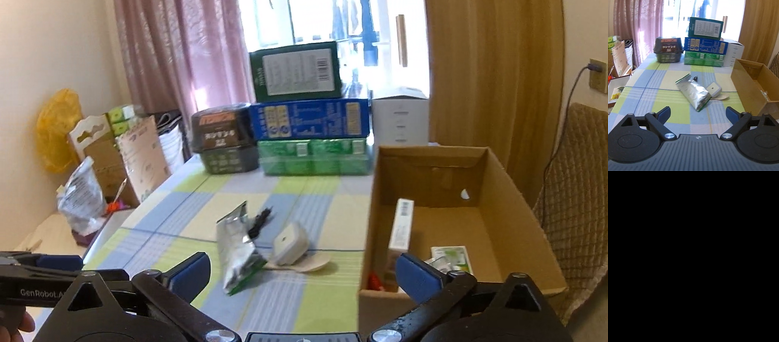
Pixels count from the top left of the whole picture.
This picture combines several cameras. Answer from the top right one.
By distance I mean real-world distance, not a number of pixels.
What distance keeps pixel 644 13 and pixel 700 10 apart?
1.128 meters

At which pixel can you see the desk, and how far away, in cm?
(668, 71), 56.0 cm

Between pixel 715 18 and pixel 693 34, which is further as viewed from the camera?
pixel 715 18

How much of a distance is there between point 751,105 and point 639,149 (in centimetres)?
37.8

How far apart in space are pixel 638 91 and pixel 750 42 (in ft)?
3.068

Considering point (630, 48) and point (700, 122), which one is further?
point (630, 48)

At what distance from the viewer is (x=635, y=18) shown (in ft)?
3.429

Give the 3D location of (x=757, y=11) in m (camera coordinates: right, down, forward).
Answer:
(0.542, -0.645, 0.522)

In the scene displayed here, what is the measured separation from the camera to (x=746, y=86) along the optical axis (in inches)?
14.63

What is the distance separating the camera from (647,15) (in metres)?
1.092

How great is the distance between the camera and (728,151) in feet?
0.146

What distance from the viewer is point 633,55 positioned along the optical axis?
4.588 ft

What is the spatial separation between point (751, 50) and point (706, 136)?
0.962m

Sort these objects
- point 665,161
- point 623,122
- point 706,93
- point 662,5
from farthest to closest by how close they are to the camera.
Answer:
1. point 662,5
2. point 706,93
3. point 623,122
4. point 665,161

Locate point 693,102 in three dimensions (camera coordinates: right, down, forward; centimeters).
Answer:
(0.1, 6.3, 37.0)

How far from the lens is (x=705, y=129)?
29.8 cm

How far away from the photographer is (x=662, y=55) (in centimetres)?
57.9

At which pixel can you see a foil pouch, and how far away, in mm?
[693,92], 380 mm

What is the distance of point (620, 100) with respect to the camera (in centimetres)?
34.4

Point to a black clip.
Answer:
[695,78]
